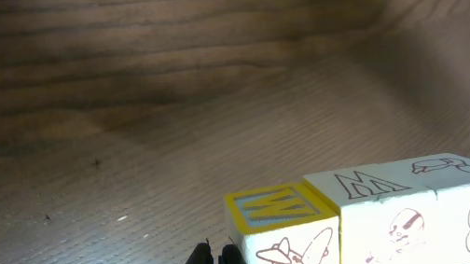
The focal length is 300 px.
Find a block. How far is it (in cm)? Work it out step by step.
Location: (283, 221)
Endpoints: (243, 257), (337, 239)
Apparent size = sqrt((337 - 243)^2 + (257 - 239)^2) = 96 px
True size: about 2.8 cm
Distance = focal length * true size / apparent size = 300 * 2.8 / 96 = 8.8 cm
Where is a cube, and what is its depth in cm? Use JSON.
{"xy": [421, 207], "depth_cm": 8.8}
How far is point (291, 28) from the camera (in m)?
0.251
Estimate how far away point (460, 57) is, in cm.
37.9
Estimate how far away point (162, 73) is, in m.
0.195
